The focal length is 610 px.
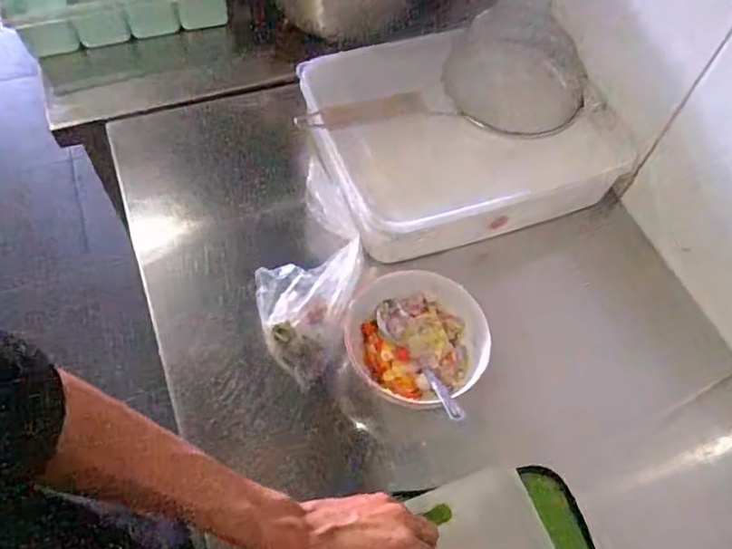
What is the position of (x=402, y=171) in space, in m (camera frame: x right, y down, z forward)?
(0.041, -0.115, 0.681)

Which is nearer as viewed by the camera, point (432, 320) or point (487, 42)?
point (432, 320)

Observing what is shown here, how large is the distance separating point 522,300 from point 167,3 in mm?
650

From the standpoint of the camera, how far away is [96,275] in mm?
1722

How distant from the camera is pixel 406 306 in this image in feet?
2.103

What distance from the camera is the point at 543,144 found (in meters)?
0.724

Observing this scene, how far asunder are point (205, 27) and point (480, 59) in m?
0.389

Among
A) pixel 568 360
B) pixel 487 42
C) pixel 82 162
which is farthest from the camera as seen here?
pixel 82 162

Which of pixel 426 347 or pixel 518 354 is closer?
pixel 426 347

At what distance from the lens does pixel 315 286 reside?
63.3cm

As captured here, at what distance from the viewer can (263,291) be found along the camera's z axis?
64.4cm

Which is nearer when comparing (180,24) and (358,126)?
(358,126)

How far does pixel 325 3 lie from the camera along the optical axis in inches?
30.33

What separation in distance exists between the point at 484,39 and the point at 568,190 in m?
0.236

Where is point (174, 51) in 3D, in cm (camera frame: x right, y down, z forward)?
(-27.6, -32.2, 87.5)

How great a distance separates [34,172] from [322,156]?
151.8 centimetres

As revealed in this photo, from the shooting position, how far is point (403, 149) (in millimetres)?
694

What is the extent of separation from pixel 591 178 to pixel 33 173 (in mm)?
1733

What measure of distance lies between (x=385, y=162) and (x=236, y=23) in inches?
13.66

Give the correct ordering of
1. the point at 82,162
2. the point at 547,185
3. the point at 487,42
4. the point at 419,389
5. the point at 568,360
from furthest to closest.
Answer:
the point at 82,162 > the point at 568,360 > the point at 487,42 > the point at 547,185 > the point at 419,389

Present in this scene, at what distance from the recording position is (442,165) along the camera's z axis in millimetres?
687

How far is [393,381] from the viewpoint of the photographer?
60.3cm

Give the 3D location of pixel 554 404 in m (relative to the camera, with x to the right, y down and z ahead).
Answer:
(0.282, 0.194, 0.906)
